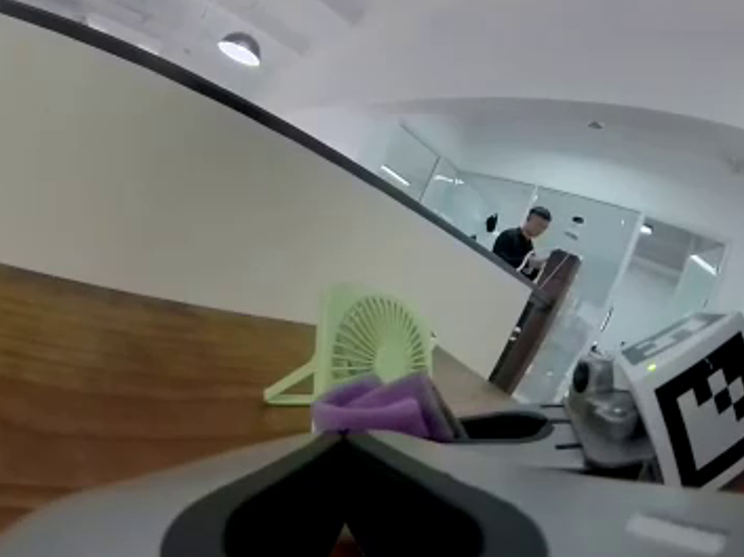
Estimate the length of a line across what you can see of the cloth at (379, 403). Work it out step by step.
True span ≈ 7.6 cm
Edge pixels: (320, 399), (448, 408)
Span in pixels = √((448 − 320)² + (408 − 399)²) = 128 px
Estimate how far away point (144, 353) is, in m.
0.265
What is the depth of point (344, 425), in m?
0.165
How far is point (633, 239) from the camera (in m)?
2.624
